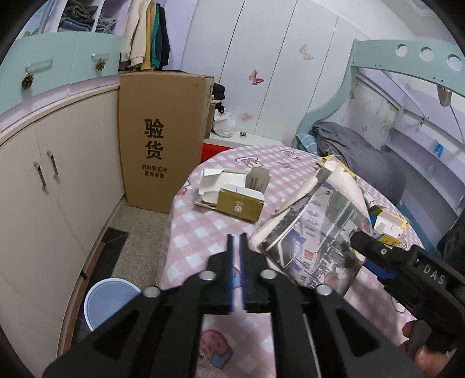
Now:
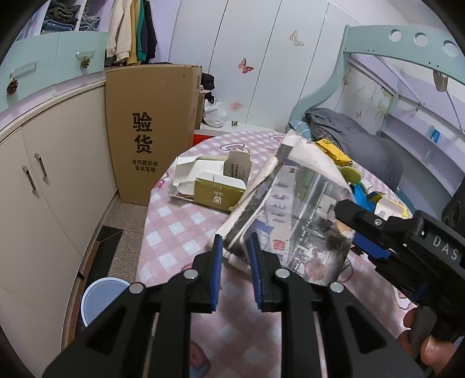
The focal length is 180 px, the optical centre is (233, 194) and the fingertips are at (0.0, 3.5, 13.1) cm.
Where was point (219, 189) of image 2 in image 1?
[241, 199]
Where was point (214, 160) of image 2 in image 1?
[237, 173]
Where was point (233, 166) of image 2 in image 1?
[252, 180]
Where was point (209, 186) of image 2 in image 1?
[231, 196]
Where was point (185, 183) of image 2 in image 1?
[210, 192]
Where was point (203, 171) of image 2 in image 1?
[227, 182]
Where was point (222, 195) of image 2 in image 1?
[243, 205]
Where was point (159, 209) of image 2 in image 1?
[184, 215]
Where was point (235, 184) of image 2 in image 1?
[255, 196]
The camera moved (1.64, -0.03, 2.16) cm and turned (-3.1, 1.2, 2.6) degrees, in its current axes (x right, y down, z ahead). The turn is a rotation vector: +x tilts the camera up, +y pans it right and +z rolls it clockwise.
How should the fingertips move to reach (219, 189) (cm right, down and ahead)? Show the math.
Same point in image 1: (241, 199)
Lens distortion: small
Corrected for the turn = (241, 199) rotated by (3.1, -1.2, -2.6) degrees = (237, 189)
Parallax in x = 237 - 219 = 18 px
Pixels from centre = 237 - 233 = 4 px
Depth = (focal length * move right - pixels from centre * move ahead) / parallax = (180 * 1.64 - 4 * 2.16) / 18 = (295.2 - 8.64) / 18 = 286.56 / 18 = 15.9 cm
Right of the camera = (x - centre x) * depth / focal length = (219 - 233) * 15.9 / 180 = -1.2 cm
Down from the camera = (y - centre y) * depth / focal length = (189 - 194) * 15.9 / 180 = -0.4 cm
From the fingertips = (right, down, depth) - fingertips = (-1.2, -0.4, 15.9) - (0.0, 3.5, 13.1) = (-1.2, -3.9, 2.8) cm
Between the fingers? no
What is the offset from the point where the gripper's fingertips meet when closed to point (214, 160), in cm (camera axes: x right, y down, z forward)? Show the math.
Same point in image 1: (237, 173)
Lens distortion: small
Corrected for the turn = (237, 173) rotated by (3.1, -1.2, -2.6) degrees = (232, 163)
Parallax in x = 232 - 214 = 18 px
Pixels from centre = 232 - 233 = -1 px
Depth = (focal length * move right - pixels from centre * move ahead) / parallax = (180 * 1.64 - (-1) * 2.16) / 18 = (295.2 - (-2.16)) / 18 = 297.36 / 18 = 16.5 cm
Right of the camera = (x - centre x) * depth / focal length = (214 - 233) * 16.5 / 180 = -1.7 cm
Down from the camera = (y - centre y) * depth / focal length = (160 - 194) * 16.5 / 180 = -3.1 cm
From the fingertips = (right, down, depth) - fingertips = (-1.7, -3.1, 16.5) - (0.0, 3.5, 13.1) = (-1.7, -6.6, 3.4) cm
Between the fingers? no
